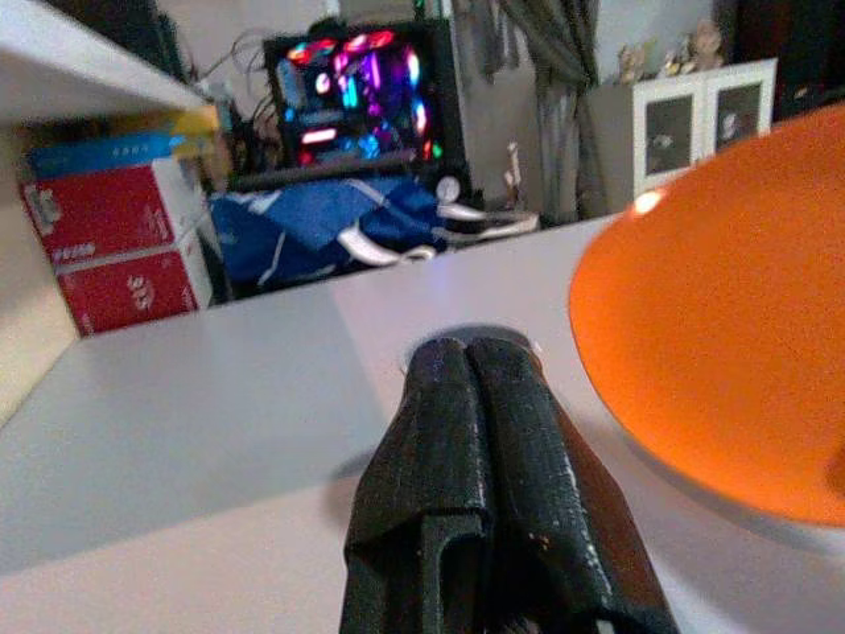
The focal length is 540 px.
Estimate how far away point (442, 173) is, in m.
1.022
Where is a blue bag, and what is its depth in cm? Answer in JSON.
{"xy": [300, 231], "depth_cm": 78.6}
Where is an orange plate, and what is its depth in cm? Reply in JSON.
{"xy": [741, 362], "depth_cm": 26.7}
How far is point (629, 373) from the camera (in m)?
0.292
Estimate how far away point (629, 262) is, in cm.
32.8
